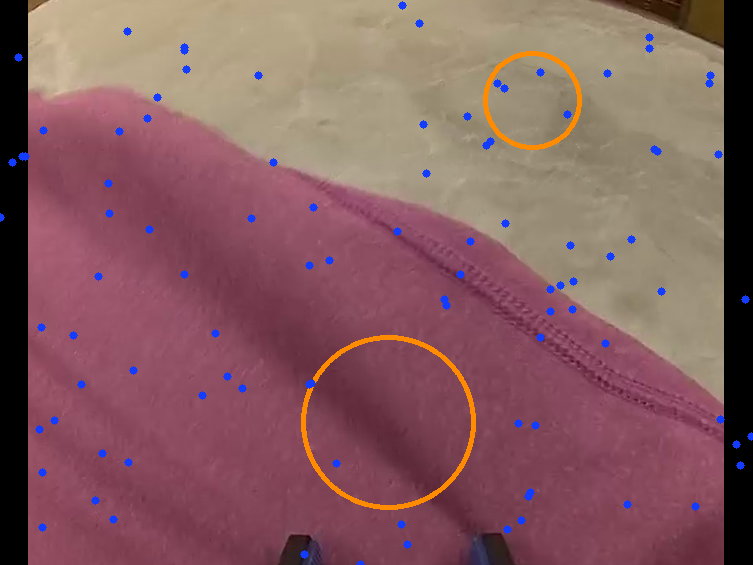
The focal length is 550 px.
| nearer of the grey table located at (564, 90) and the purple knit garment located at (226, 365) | The purple knit garment |
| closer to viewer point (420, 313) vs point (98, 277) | Point (420, 313) |
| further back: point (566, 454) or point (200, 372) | Point (200, 372) |
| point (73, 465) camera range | 13 cm |
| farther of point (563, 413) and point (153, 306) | Point (153, 306) |
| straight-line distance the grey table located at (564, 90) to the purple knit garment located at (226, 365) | 24 cm |
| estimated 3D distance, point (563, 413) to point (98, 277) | 15 cm |
